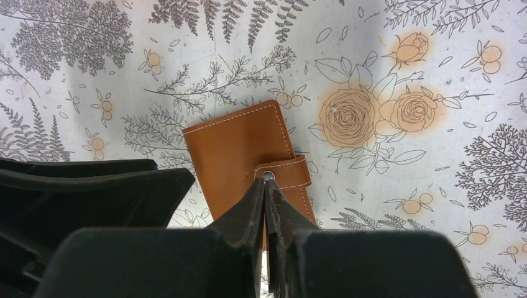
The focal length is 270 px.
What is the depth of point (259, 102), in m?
0.196
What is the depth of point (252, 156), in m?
0.197
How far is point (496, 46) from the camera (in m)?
0.158
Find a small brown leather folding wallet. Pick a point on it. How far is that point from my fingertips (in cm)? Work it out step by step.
Where the fingertips would meet: pixel (264, 185), depth ≈ 14.9 cm
Small brown leather folding wallet: pixel (238, 144), depth ≈ 19.7 cm
Forward = object depth - fingertip depth = 19.7 - 14.9 = 4.8 cm
Right of the fingertips ≈ -1.9 cm
Down from the fingertips ≈ -2.4 cm
Straight-line distance = sqrt(forward^2 + right^2 + down^2) = sqrt(4.8^2 + (-1.9)^2 + (-2.4)^2) = 5.7 cm
